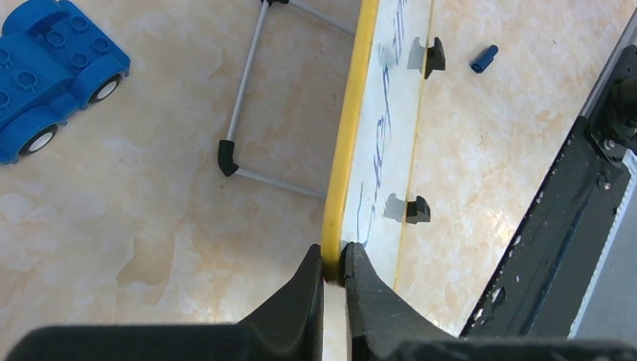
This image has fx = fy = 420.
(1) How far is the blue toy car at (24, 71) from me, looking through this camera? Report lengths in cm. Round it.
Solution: 22 cm.
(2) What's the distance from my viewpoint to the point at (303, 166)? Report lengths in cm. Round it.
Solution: 32 cm.
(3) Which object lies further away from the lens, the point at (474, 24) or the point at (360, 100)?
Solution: The point at (474, 24).
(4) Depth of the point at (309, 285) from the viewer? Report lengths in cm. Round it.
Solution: 10 cm.
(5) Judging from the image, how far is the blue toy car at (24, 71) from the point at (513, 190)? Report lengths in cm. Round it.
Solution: 42 cm.
